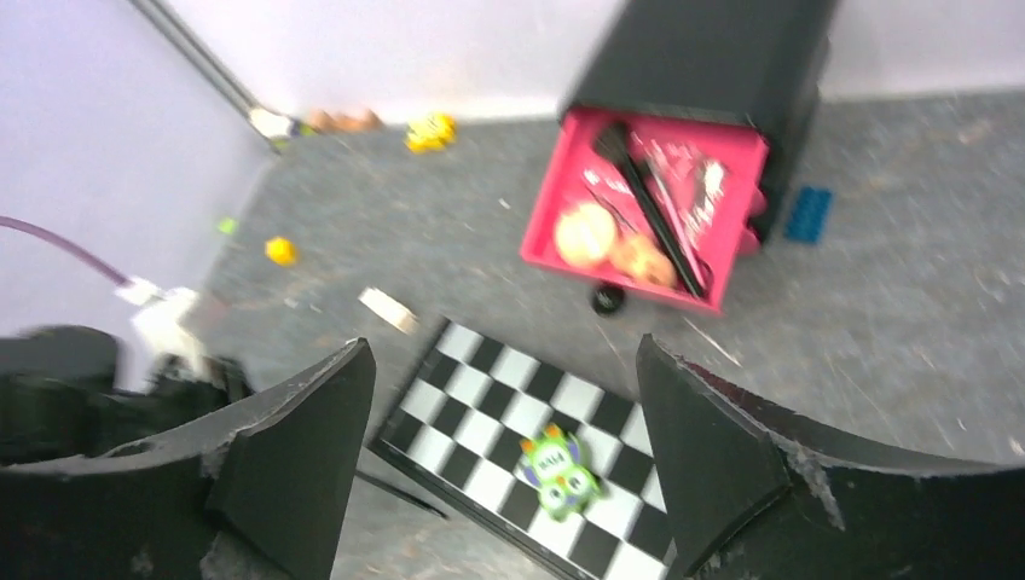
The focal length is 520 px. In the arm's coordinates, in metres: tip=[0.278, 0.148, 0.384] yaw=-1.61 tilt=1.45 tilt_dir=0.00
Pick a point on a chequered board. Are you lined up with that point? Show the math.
Chequered board: at (481, 398)
Where the gripper would land if lowered straight down: (653, 525)
Offset right in the picture ≈ -0.145 m
Offset up in the picture ≈ 0.118 m
Picture right, in the arm's axes = (cos(yaw), sin(yaw)) = (cos(-1.61), sin(-1.61)) = (-0.039, -0.999)
Picture up, in the arm's axes = (-sin(yaw), cos(yaw)) = (0.999, -0.039)
Move = offset right × picture right + offset up × picture up = -0.145 × (-0.039, -0.999) + 0.118 × (0.999, -0.039) = (0.124, 0.140) m
Target = tip + move = (0.278, 0.148) + (0.124, 0.140) = (0.402, 0.288) m
Length of the move = √(0.124² + 0.140²) = 0.187 m
Lined up (within 0.02 m)? 0.187 ≥ 0.02, so no
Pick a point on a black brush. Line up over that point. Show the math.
Black brush: at (609, 144)
Where the gripper would land if lowered straight down: (653, 525)
Offset right in the picture ≈ 0.020 m, ignoring height (the point only appears left of the landing spot because of the viewpoint)
Offset up in the picture ≈ 0.303 m
Picture right, in the arm's axes = (cos(yaw), sin(yaw)) = (cos(-1.61), sin(-1.61)) = (-0.039, -0.999)
Picture up, in the arm's axes = (-sin(yaw), cos(yaw)) = (0.999, -0.039)
Move = offset right × picture right + offset up × picture up = 0.020 × (-0.039, -0.999) + 0.303 × (0.999, -0.039) = (0.302, -0.032) m
Target = tip + move = (0.278, 0.148) + (0.302, -0.032) = (0.580, 0.116) m
Length of the move = √(0.302² + (-0.032)²) = 0.304 m
Lined up already (within 0.02 m)? 0.304 ≥ 0.02, so no
